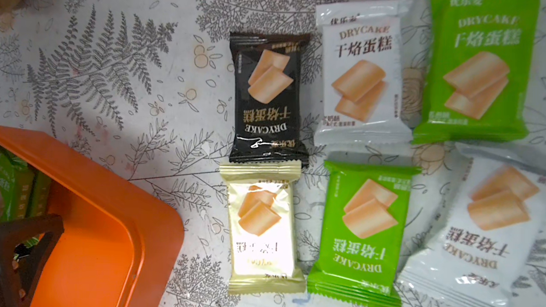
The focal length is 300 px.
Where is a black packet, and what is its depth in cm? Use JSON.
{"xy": [267, 124], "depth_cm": 19.0}
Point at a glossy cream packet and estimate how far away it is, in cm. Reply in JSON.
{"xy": [261, 208], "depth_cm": 19.1}
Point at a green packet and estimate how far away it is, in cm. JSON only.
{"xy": [483, 8], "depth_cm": 15.4}
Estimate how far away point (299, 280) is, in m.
0.193
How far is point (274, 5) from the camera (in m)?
0.203
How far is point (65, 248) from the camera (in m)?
0.265
